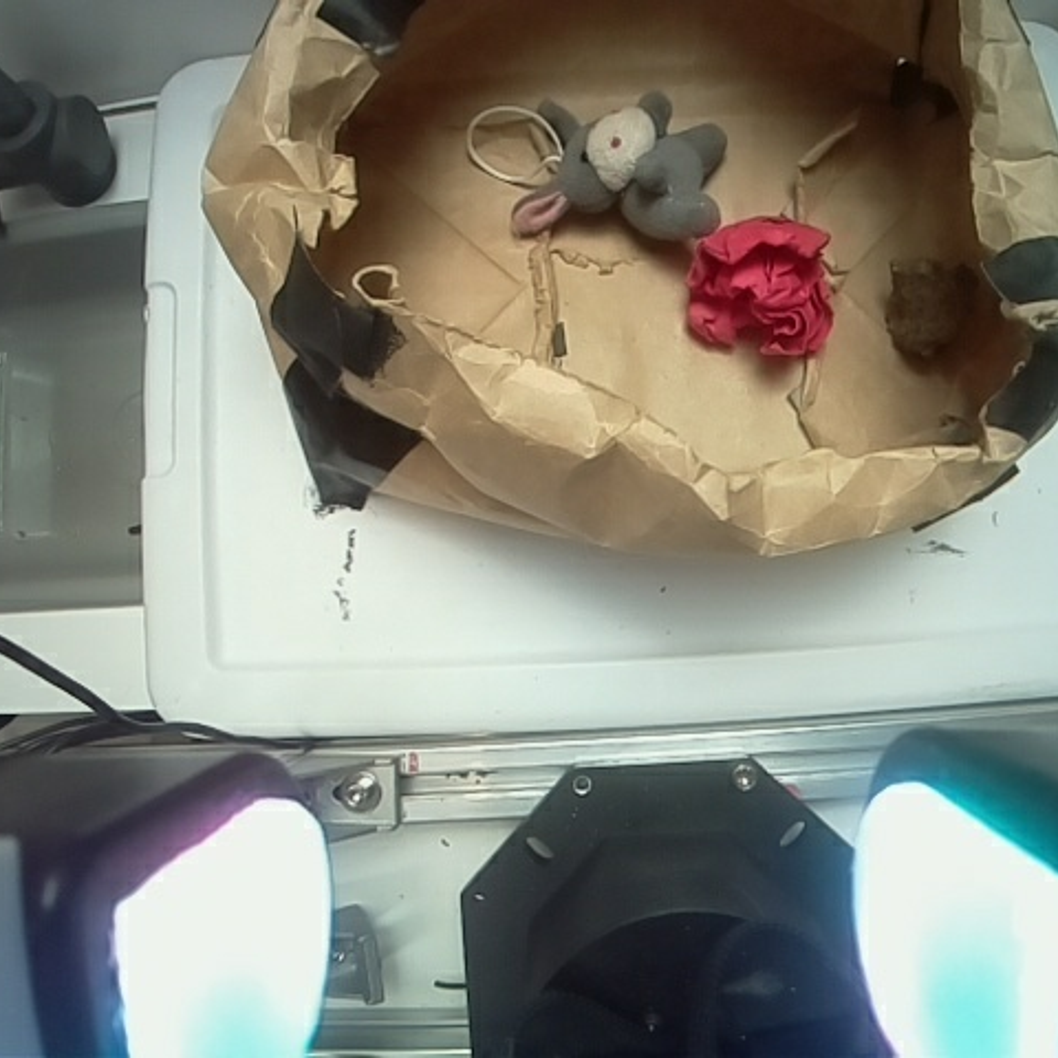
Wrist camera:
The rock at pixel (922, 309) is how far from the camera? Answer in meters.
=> 0.272 meters, roughly.
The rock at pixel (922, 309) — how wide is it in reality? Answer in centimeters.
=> 2.8 centimeters
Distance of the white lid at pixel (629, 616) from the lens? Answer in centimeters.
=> Around 29.2 centimeters.
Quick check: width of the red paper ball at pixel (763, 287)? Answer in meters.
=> Maybe 0.054 meters.
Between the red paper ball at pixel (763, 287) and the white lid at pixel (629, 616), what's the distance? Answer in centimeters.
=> The distance is about 13.4 centimeters.
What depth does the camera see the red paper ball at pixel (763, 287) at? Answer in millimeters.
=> The red paper ball at pixel (763, 287) sits about 262 millimeters away.
